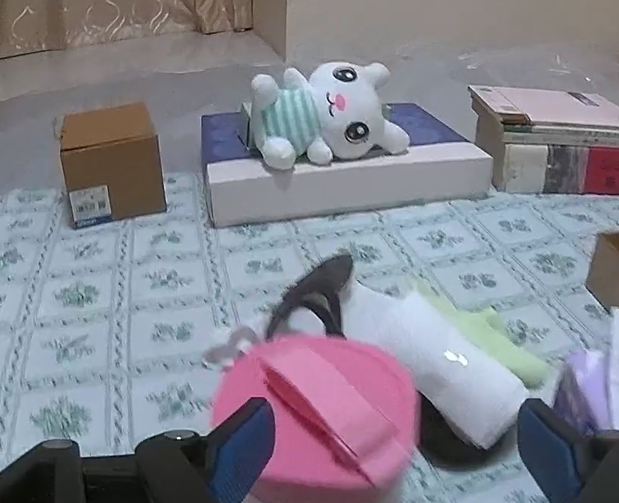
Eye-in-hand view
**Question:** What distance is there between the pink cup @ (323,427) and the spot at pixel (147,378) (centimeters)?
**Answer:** approx 25.9 centimeters

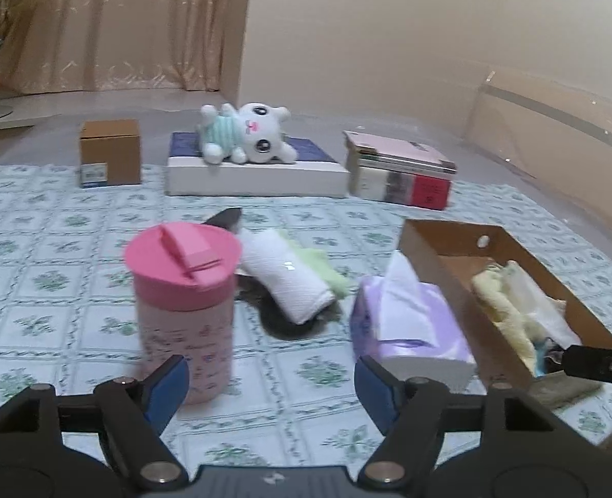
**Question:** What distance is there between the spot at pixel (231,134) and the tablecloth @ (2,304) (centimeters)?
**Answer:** approx 48.6 centimeters

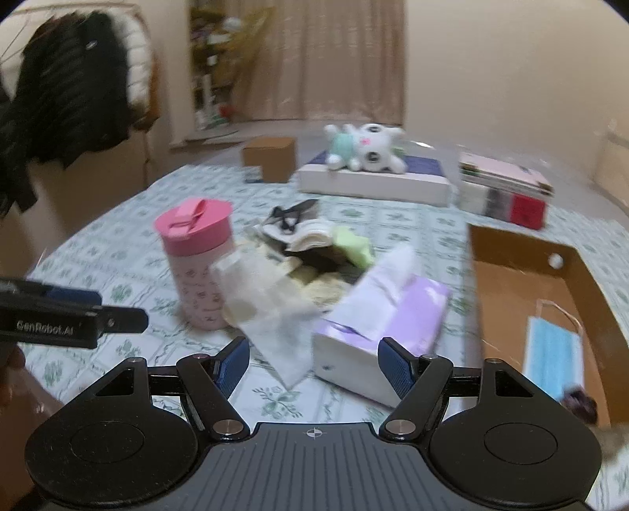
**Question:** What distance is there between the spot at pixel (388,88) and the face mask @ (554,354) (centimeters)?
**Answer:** approx 205.1 centimeters

